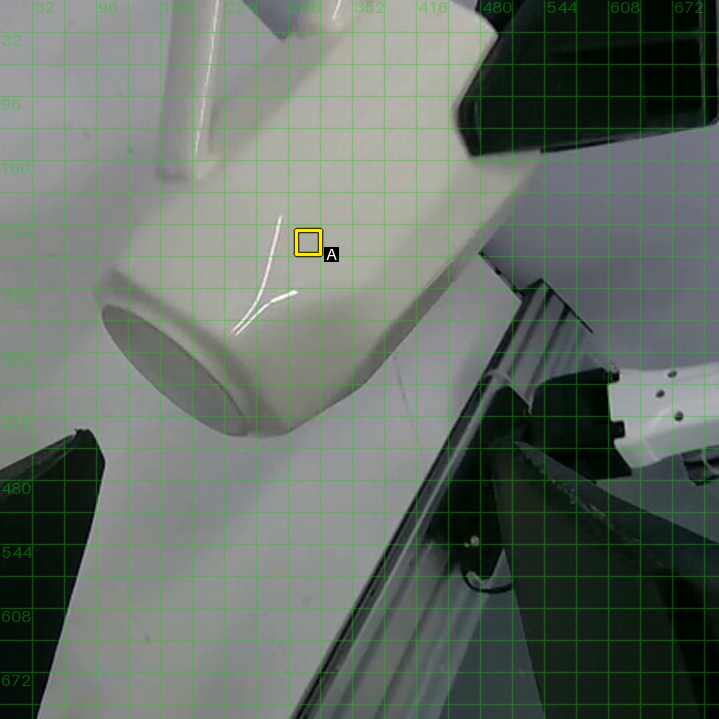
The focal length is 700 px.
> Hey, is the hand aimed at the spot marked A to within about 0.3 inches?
No
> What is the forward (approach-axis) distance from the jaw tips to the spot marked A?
Counting only the direction the gripper points, the spot marked A is ahead of the jaw tips by 1.7 inches.
